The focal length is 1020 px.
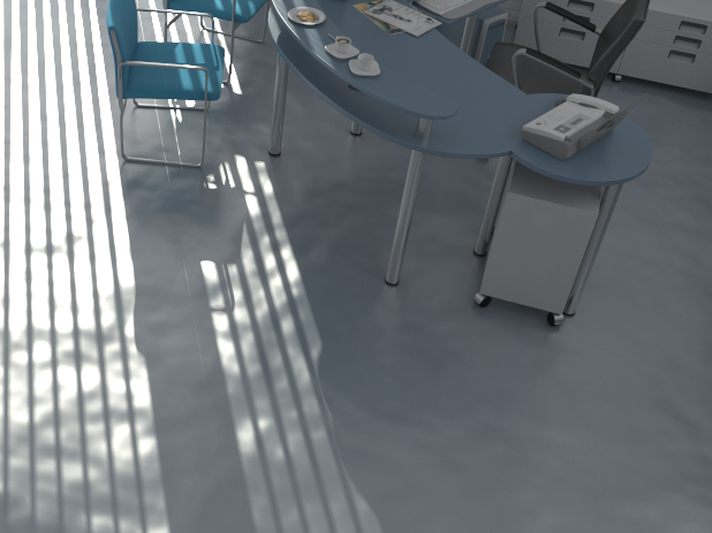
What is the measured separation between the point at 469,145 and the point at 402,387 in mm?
969

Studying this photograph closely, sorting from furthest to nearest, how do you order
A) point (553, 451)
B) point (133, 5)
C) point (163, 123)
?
1. point (163, 123)
2. point (133, 5)
3. point (553, 451)

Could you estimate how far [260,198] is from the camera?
4796mm

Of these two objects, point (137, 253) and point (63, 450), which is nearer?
point (63, 450)

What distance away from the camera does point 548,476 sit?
148 inches

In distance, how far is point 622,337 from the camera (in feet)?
14.4

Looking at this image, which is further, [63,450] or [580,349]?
[580,349]

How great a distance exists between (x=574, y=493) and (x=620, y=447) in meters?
0.32

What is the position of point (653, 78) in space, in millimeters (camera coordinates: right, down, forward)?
(1704, -1078, 6019)

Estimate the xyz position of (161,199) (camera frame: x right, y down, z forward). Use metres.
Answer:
(-0.90, -0.31, 4.69)

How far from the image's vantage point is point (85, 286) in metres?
4.19

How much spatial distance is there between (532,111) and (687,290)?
1.16m

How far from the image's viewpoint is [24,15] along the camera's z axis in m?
5.84

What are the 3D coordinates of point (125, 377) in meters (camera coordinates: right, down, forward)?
(-0.88, 0.42, 3.84)

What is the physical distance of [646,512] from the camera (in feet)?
12.1

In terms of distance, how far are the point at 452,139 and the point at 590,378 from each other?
1.11m

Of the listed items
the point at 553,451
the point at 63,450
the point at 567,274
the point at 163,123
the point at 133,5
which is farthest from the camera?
the point at 163,123

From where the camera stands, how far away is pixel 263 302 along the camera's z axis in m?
4.26

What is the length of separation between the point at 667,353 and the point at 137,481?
2254 millimetres

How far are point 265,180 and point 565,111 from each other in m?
1.50

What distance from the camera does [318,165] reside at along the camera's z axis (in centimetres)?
507

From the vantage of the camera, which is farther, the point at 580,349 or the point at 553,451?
the point at 580,349

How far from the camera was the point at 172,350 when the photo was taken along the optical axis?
398 cm
